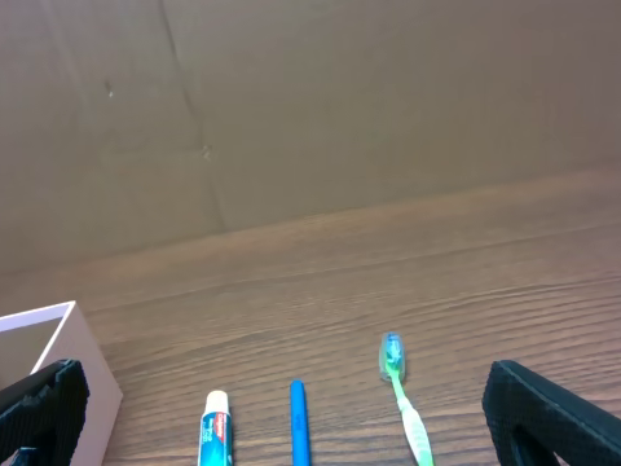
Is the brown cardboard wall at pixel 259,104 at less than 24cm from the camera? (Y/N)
N

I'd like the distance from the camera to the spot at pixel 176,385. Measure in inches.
Looks like 14.2in.

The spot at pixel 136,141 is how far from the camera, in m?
About 0.569m from the camera.

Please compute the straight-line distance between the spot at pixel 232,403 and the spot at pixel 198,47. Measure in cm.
roughly 43.0cm

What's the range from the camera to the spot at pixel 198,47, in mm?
Close to 527mm.

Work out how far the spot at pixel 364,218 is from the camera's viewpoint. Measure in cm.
Close to 60.2cm.

